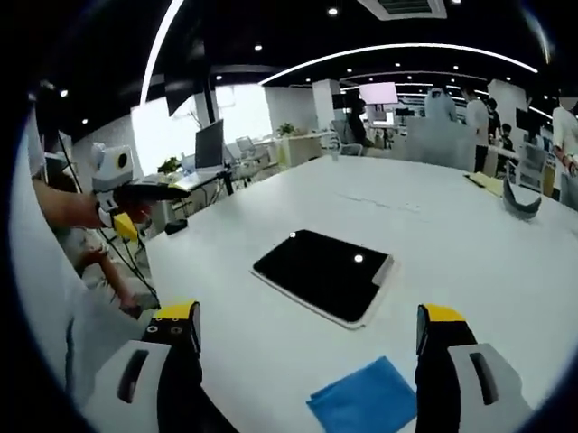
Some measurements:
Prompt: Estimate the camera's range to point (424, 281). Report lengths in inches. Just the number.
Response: 10.1

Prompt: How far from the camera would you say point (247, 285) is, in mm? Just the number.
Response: 326

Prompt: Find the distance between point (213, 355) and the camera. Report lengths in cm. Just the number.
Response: 20.0

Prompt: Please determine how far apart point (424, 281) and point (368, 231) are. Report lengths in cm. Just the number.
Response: 18.4

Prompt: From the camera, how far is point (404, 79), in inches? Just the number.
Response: 173.8

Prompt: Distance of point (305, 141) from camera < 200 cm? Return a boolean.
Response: False

